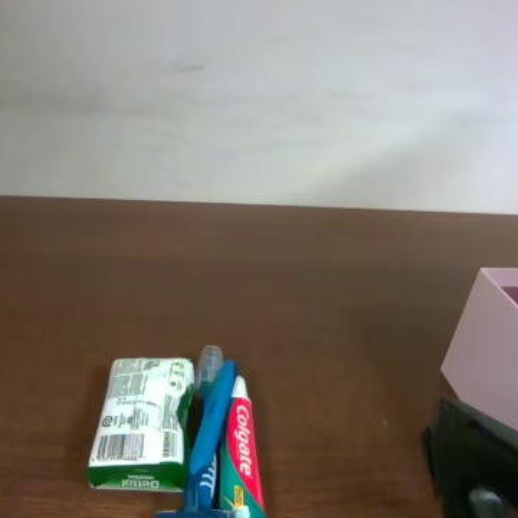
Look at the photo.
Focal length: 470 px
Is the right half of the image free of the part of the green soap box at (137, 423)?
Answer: yes
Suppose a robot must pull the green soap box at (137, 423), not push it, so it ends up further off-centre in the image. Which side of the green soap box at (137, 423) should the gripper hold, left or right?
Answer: left
